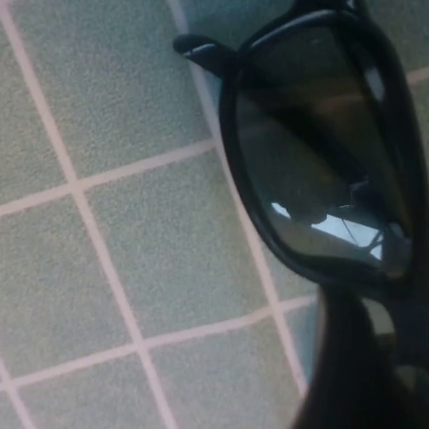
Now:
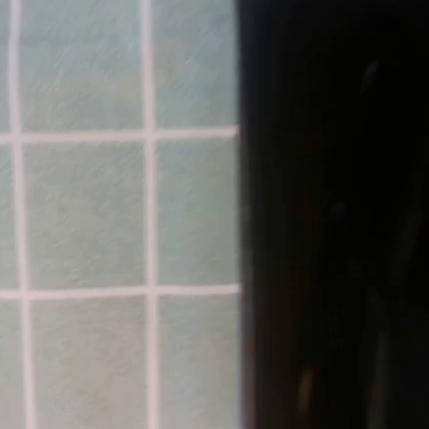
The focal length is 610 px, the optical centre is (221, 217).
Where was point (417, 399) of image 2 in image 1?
on the gripper
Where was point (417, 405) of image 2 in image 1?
on the gripper
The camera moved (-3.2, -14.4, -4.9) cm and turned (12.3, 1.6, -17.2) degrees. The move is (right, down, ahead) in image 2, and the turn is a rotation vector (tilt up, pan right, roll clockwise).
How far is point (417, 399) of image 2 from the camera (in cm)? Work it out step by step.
Match in image 1: it moves with the camera, so can't triangulate
Estimated depth ≈ 7.7 cm
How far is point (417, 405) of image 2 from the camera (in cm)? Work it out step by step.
Match in image 1: it moves with the camera, so can't triangulate
Estimated depth ≈ 7.5 cm
